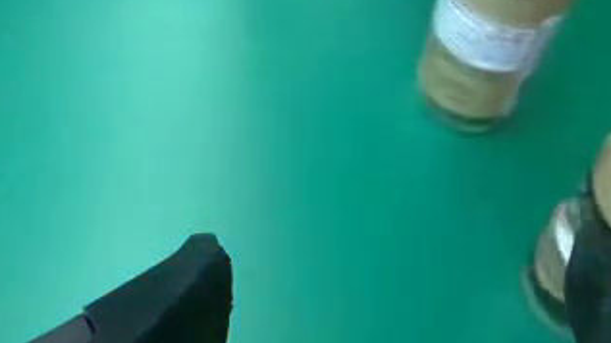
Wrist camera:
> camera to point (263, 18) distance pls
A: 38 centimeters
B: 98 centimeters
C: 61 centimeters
A
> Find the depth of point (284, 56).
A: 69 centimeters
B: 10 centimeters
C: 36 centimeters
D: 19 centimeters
C
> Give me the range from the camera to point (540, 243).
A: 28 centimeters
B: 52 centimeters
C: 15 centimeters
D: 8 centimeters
A
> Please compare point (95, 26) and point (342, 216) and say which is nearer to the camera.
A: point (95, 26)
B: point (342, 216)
B
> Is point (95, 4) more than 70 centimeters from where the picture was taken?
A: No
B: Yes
A
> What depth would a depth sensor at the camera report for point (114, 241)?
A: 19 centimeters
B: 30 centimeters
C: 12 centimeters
B
